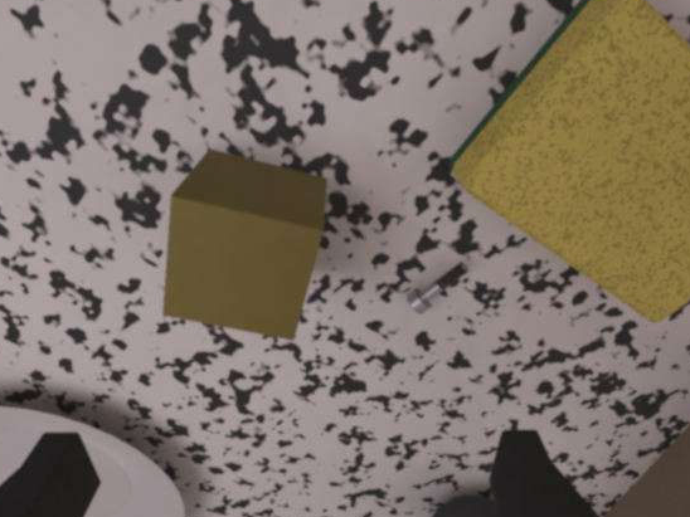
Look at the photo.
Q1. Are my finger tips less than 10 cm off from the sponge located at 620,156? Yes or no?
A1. no

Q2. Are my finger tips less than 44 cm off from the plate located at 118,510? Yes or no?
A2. yes

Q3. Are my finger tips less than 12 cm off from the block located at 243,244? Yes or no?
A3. yes

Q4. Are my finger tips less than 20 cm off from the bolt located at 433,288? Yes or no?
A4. yes

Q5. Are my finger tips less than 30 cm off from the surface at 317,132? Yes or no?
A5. yes

